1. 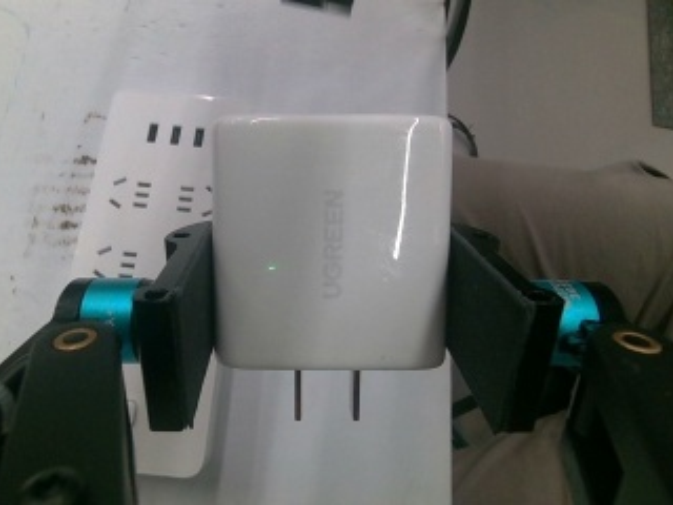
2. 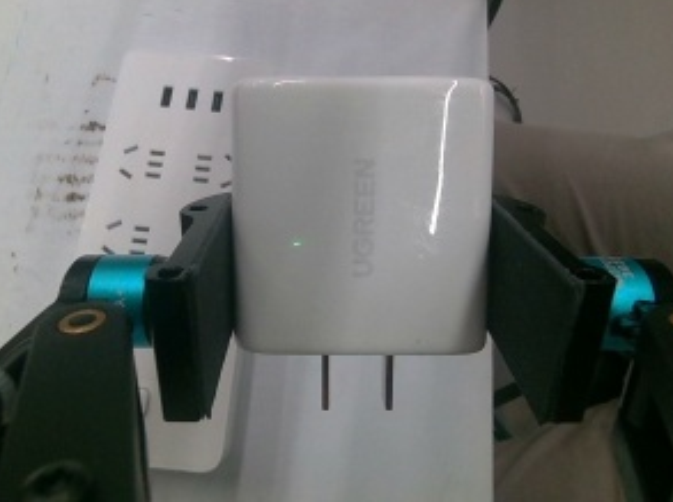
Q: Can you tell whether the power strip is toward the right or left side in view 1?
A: left
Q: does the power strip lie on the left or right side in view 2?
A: left
